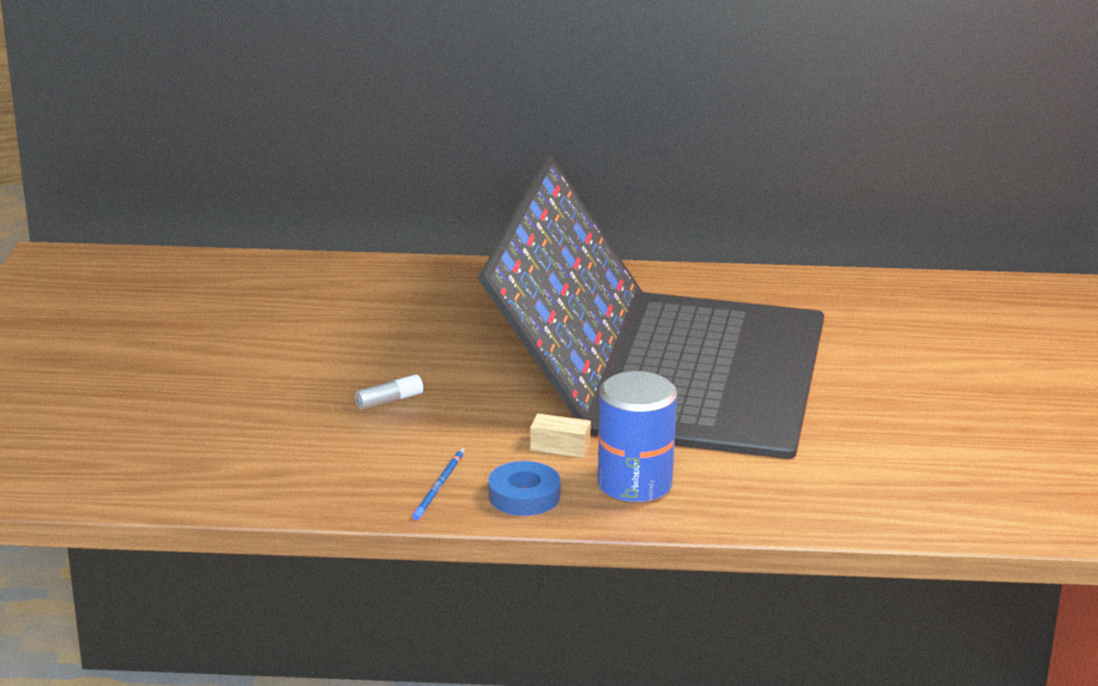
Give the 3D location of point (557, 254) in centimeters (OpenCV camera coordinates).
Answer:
(0.9, -9.6, 217.7)

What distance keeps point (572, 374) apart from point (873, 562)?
379 mm

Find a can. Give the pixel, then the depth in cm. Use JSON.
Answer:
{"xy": [636, 436], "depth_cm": 191.6}

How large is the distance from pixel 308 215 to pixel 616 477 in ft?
2.420

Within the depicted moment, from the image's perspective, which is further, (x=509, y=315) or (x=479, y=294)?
(x=479, y=294)

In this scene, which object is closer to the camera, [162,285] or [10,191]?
[162,285]

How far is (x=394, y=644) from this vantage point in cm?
282.1

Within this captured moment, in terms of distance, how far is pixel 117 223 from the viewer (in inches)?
99.81

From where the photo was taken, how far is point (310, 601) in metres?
2.793

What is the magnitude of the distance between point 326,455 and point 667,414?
1.171 feet

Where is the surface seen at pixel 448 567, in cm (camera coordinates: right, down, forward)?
(-13.8, 30.6, 275.5)

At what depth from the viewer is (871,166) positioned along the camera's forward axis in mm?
2449

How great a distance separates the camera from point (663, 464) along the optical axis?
194.2cm

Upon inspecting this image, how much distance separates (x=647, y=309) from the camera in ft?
7.519

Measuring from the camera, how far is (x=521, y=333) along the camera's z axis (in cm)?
202.8

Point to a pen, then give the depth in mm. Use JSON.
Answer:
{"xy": [438, 484], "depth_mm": 1970}

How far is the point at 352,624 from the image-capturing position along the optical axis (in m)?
2.808

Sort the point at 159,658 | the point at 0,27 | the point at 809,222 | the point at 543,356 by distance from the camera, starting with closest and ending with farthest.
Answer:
the point at 543,356
the point at 809,222
the point at 159,658
the point at 0,27

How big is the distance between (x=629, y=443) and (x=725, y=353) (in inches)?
12.39
